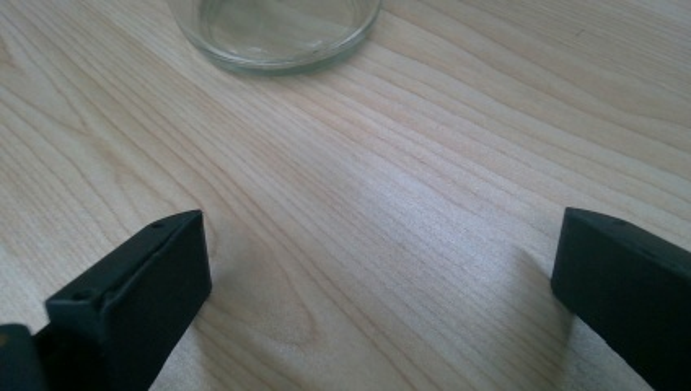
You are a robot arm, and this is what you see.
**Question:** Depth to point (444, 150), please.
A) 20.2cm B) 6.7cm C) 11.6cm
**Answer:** C

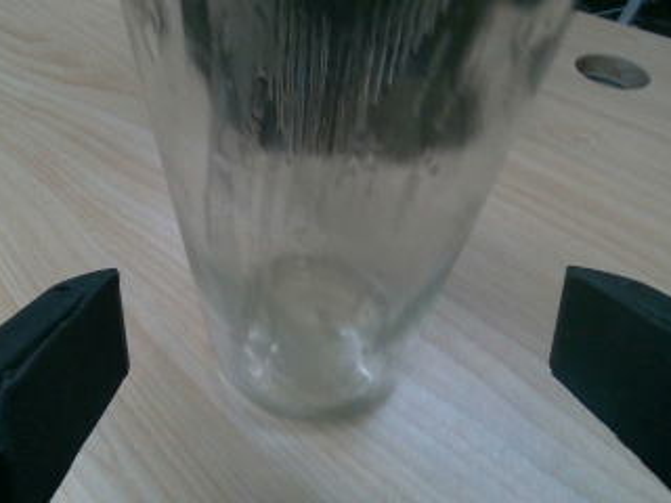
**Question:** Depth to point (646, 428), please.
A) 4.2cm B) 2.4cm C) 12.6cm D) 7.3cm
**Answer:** D

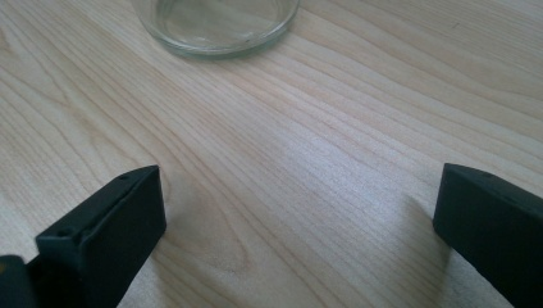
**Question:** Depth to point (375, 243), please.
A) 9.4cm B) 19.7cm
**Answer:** A

